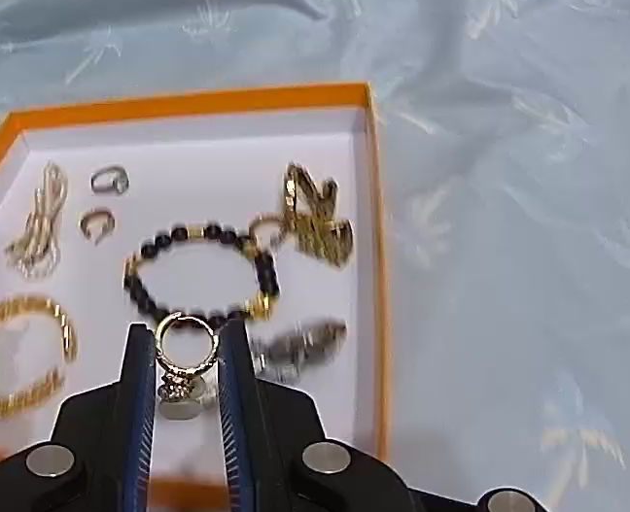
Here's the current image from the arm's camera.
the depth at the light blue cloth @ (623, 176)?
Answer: ~27.0 centimetres
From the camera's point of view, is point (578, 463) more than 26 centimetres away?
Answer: Nope
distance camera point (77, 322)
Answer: ~24.6 centimetres
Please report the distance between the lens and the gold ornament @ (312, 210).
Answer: ~27.4 centimetres
